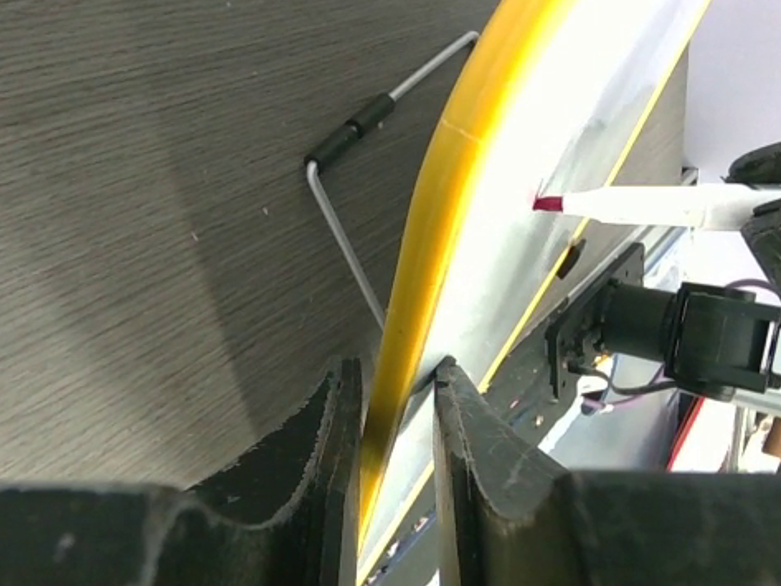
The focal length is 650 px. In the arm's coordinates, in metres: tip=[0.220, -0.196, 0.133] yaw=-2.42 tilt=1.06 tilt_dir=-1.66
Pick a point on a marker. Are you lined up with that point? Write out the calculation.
Marker: at (712, 207)
Going straight down, the gripper lands at: (119, 295)
Gap right in the image ≈ 0.037 m
Gap up in the image ≈ 0.038 m
Image right, in the arm's axes = (cos(yaw), sin(yaw)) = (cos(-2.42), sin(-2.42)) = (-0.751, -0.661)
Image up, in the arm's axes = (-sin(yaw), cos(yaw)) = (0.661, -0.751)
Move = gap right · image right + gap up · image up = 0.037 · (-0.751, -0.661) + 0.038 · (0.661, -0.751) = (-0.003, -0.053) m
Goal = tip + move = (0.220, -0.196) + (-0.003, -0.053) = (0.217, -0.249) m
Length of the move = √((-0.003)² + (-0.053)²) = 0.053 m
Lined up (within 0.02 m)? 0.053 ≥ 0.02, so no
